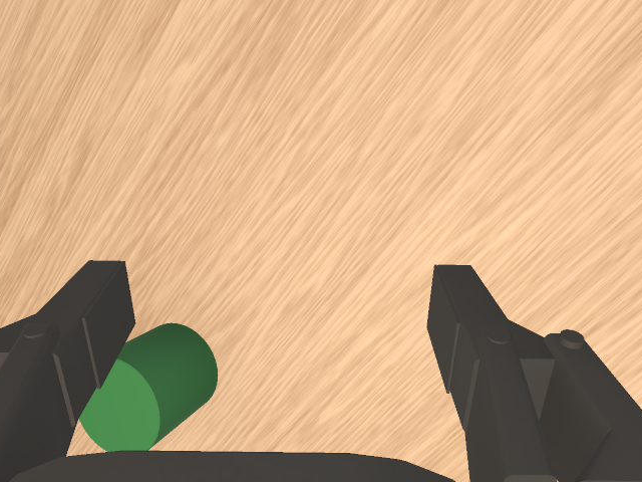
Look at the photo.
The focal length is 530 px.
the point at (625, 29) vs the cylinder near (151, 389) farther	cylinder near (151, 389)
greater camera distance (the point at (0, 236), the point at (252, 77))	point at (0, 236)
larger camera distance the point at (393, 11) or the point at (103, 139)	point at (103, 139)
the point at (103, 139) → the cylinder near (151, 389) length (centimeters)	10.9
